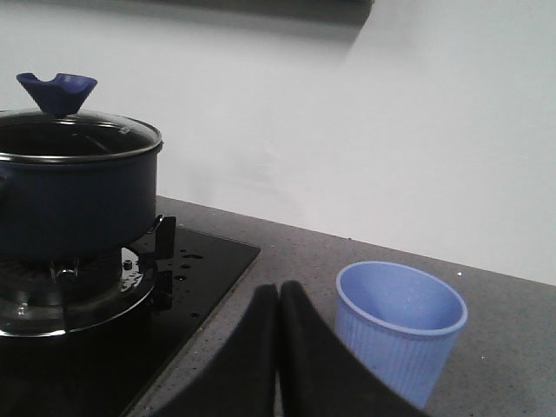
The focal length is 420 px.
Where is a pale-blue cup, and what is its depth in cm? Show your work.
Position in the image: (399, 330)
Edge pixels: (337, 298), (449, 353)
Apparent size = sqrt((449 - 337)^2 + (353 - 298)^2) = 125 px
Real size: about 7.4 cm
Depth = focal length * real size / apparent size = 420 * 7.4 / 125 = 24.9 cm
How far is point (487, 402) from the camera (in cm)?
34.3
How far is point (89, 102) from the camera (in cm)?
66.6
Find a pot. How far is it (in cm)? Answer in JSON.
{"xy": [74, 195], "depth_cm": 31.8}
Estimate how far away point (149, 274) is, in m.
0.44
